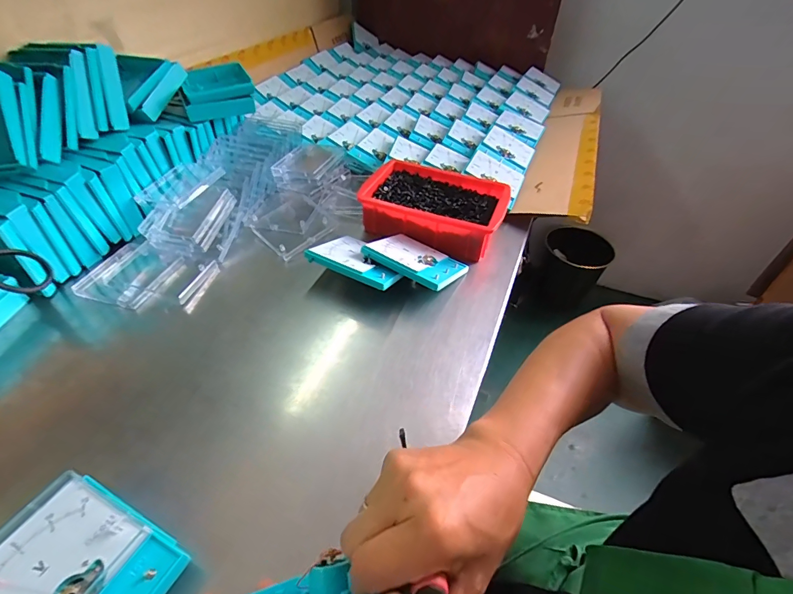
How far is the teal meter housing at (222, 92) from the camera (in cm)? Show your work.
Opposite edges: (182, 97), (254, 85)
Actual span: about 11.8 cm
Apparent span = sqrt((254 - 182)^2 + (97 - 85)^2) = 73 px
Focal length: about 390 px
Distance from the camera = focal length * actual span / apparent span = 390 * 11.8 / 73 = 63.0 cm
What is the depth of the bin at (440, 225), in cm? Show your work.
Opposite edges: (360, 187), (499, 227)
Actual span: about 21.9 cm
Apparent span = sqrt((499 - 360)^2 + (227 - 187)^2) = 145 px
Distance from the camera = focal length * actual span / apparent span = 390 * 21.9 / 145 = 58.9 cm
